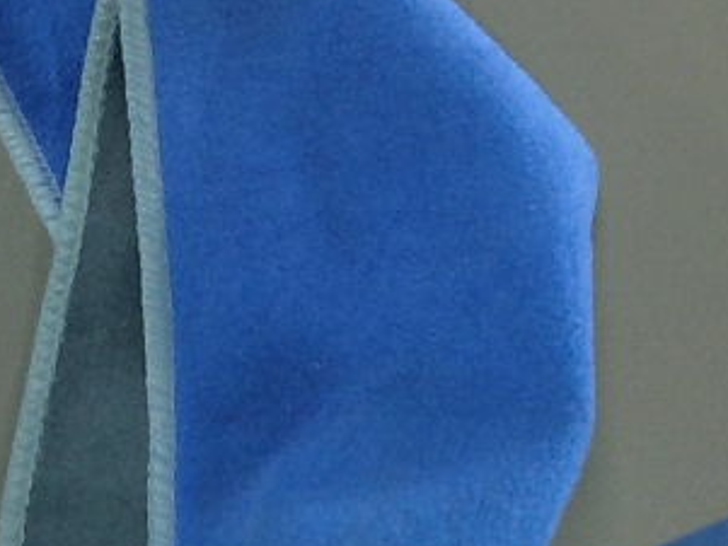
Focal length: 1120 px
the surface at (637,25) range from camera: 28.3 centimetres
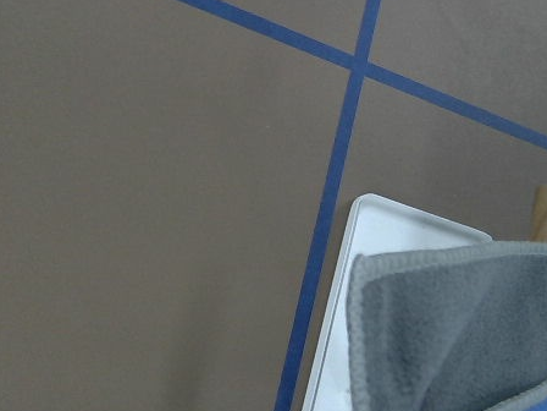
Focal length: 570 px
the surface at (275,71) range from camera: 34.4 centimetres
